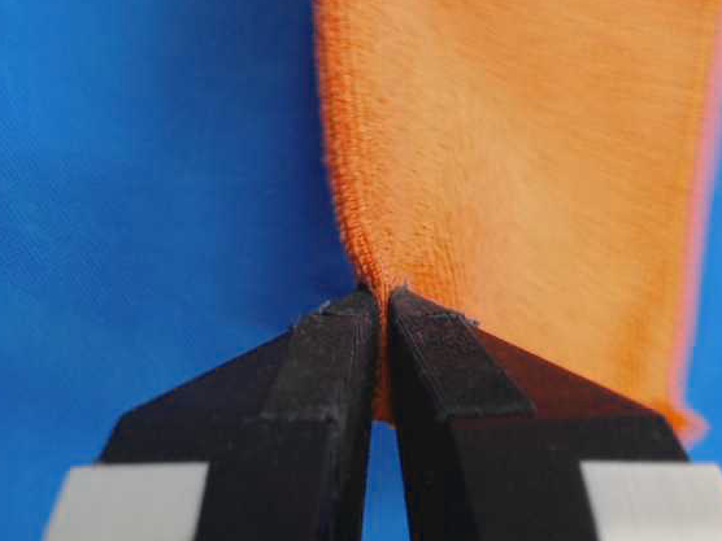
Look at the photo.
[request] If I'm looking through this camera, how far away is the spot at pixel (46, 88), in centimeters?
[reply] 24.6 centimeters
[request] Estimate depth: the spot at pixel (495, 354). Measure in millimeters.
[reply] 104 millimeters
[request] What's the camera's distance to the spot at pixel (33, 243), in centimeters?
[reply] 24.7 centimeters
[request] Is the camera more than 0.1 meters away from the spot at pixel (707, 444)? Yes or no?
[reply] yes
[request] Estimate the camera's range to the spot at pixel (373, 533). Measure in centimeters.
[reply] 25.7 centimeters
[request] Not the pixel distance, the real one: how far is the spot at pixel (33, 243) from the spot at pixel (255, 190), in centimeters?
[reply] 6.9 centimeters
